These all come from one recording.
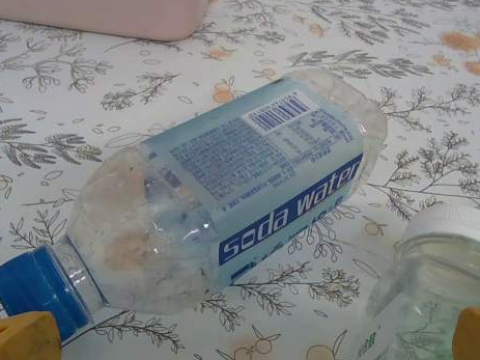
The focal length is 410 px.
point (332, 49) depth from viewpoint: 30.6cm
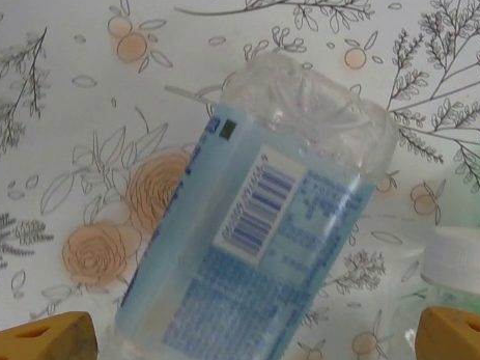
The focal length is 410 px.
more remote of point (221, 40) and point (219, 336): point (221, 40)
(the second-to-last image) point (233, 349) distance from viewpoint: 15.8cm
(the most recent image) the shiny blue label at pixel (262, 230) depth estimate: 12.0cm
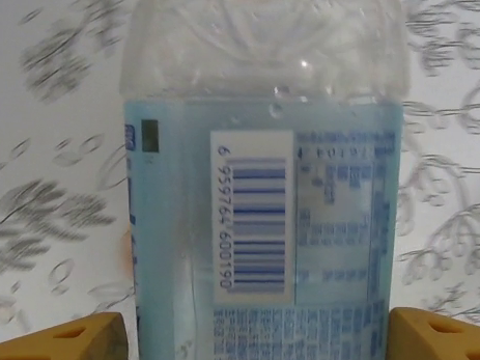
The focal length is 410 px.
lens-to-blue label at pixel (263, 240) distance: 7.7cm
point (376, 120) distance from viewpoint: 7.4cm
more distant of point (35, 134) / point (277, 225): point (35, 134)
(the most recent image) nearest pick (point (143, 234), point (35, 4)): point (143, 234)
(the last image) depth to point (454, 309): 13.8cm
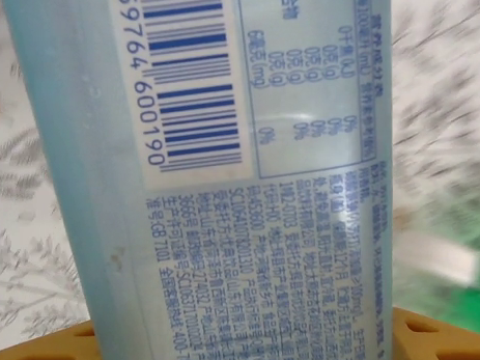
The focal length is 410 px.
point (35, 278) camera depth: 22.1cm
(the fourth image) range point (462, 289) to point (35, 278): 23.7cm
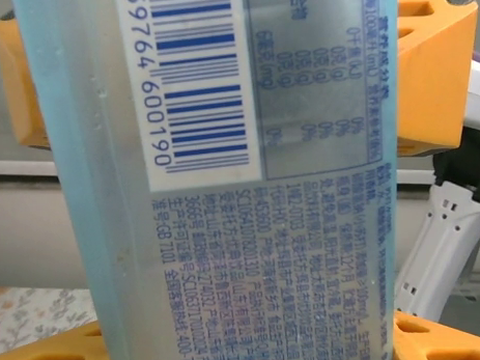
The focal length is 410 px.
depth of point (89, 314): 70.9cm
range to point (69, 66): 5.2cm
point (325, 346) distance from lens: 6.3cm
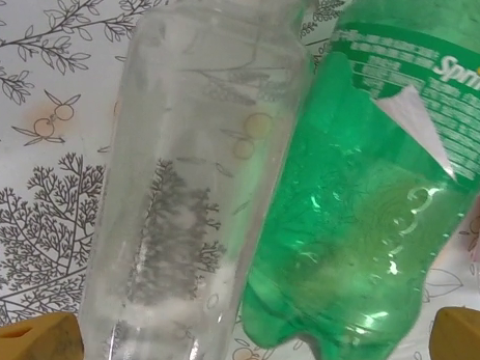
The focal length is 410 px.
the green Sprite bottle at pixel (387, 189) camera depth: 10.6cm
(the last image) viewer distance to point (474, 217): 17.9cm
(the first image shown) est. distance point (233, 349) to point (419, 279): 7.7cm
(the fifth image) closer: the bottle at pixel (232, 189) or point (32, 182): the bottle at pixel (232, 189)
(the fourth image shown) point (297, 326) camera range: 6.2cm
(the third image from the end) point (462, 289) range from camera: 22.8cm
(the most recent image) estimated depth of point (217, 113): 15.3cm
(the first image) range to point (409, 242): 15.0cm
